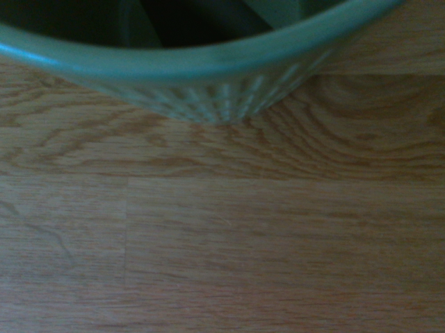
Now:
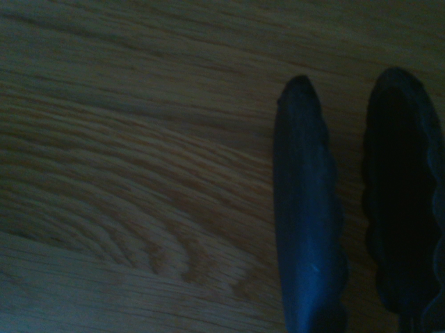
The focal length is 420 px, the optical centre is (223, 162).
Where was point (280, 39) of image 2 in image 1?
out of view
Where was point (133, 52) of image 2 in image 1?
out of view
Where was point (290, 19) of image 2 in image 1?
out of view
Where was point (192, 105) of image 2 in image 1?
out of view
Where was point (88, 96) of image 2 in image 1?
out of view
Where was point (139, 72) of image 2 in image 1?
out of view
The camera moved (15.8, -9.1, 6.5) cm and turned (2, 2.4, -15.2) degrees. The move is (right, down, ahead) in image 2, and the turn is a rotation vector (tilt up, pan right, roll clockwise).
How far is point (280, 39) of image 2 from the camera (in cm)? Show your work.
Match in image 1: out of view, so can't triangulate
Estimated depth ~ 16.0 cm
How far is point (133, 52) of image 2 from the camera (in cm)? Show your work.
Match in image 1: out of view, so can't triangulate
Estimated depth ~ 15.7 cm
